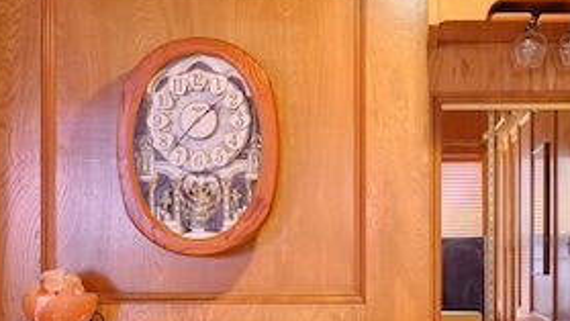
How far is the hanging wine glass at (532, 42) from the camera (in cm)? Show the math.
Edge pixels: (531, 14), (531, 70)
Physical size ≈ 14.2 cm
Size in pixels = 70 - 14 = 56 px
Focal length ≈ 1000 px
Distance = focal length × physical size / size in pixels = 1000 × 14.2 / 56 = 253.6 cm
